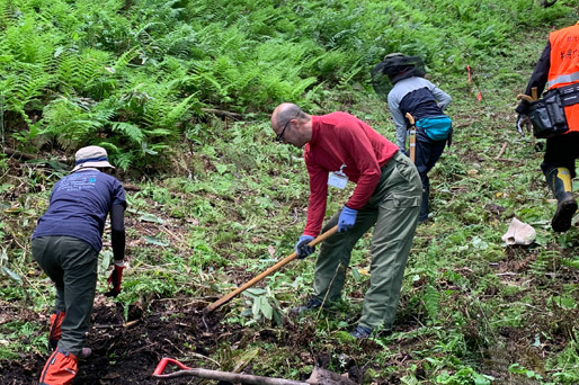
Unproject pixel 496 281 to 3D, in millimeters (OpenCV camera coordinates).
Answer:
(1805, 779, 5031)

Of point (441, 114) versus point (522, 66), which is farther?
point (522, 66)

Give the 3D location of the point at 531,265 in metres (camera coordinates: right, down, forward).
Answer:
(2.14, 0.64, 5.09)

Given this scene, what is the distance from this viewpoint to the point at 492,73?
46.8 feet

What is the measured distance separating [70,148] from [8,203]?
1214 millimetres

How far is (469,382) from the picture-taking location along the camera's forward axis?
367cm

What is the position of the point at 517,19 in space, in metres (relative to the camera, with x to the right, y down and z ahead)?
(7.67, -5.82, 19.07)

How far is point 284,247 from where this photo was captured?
656 cm

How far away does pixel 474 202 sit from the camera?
725cm

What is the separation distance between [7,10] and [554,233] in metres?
8.10

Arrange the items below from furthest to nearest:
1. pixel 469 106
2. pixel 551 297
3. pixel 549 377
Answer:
pixel 469 106
pixel 551 297
pixel 549 377

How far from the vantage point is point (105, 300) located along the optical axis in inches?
212

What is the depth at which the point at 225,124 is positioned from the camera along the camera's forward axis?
364 inches

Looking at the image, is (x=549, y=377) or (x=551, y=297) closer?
(x=549, y=377)

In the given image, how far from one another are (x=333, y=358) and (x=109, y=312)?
2.18 m

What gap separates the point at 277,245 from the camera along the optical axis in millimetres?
6545

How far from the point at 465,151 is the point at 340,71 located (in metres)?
3.72

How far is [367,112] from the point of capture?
37.2 ft

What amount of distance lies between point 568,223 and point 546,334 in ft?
4.29

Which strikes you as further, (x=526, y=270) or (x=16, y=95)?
(x=16, y=95)

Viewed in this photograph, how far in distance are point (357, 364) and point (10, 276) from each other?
3.28 m

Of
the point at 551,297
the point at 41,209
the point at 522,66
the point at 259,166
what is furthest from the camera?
the point at 522,66

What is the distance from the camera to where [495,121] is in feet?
35.3
